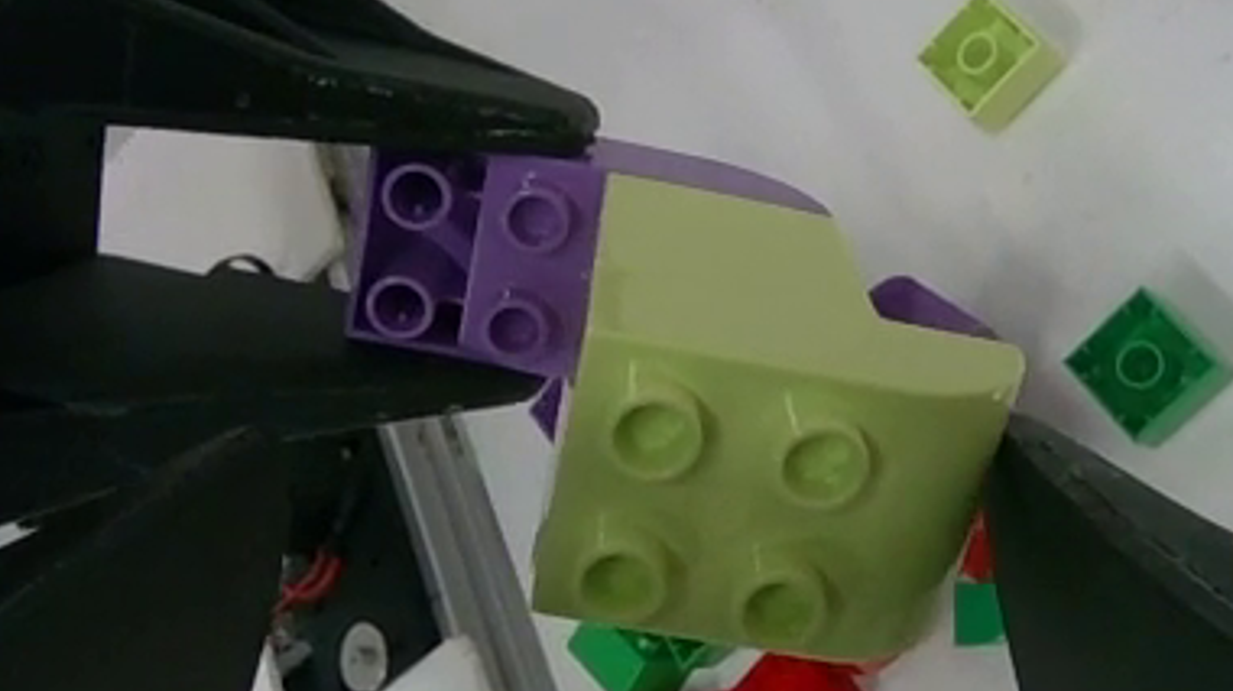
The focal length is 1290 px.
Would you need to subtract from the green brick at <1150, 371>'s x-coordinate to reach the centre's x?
yes
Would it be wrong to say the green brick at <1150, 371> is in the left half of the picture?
yes
